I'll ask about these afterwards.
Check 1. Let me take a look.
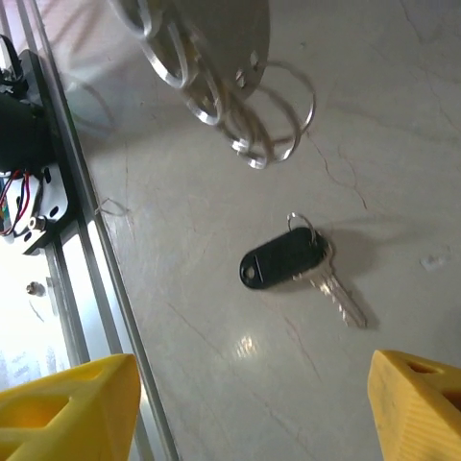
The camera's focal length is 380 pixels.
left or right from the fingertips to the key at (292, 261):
right
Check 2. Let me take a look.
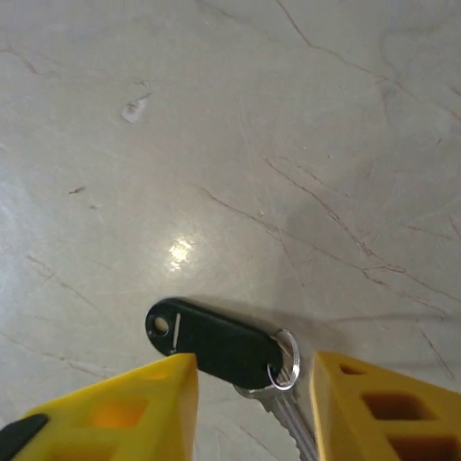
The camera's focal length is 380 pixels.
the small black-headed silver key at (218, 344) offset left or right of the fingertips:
left: 0.011m
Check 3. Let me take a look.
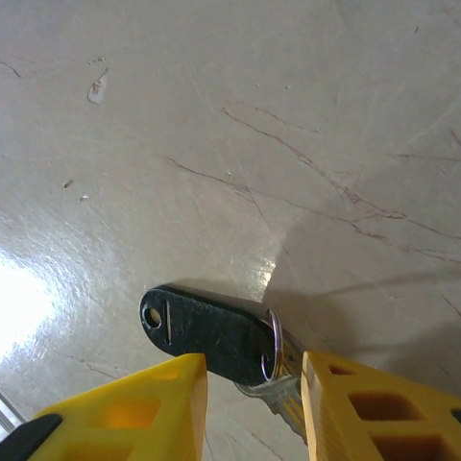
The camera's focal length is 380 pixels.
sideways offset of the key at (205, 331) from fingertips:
left: 0.014m
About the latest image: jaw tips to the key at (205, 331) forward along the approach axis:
0.017m
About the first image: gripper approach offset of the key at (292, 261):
0.092m
